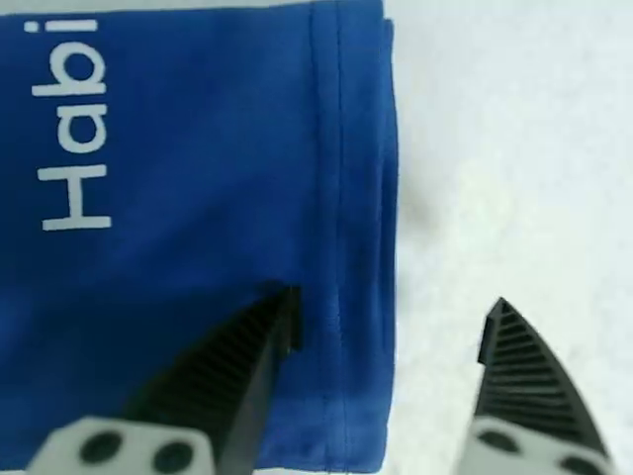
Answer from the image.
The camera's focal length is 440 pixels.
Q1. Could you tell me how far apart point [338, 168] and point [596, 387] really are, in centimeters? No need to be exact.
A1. It's about 12 centimeters.

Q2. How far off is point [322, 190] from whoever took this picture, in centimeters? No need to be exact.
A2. Its depth is about 13 centimeters.

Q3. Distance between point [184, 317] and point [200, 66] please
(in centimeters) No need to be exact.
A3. They're about 7 centimeters apart.

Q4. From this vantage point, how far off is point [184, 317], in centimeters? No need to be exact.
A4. Close to 13 centimeters.

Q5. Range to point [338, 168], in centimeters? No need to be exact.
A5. About 13 centimeters from the camera.

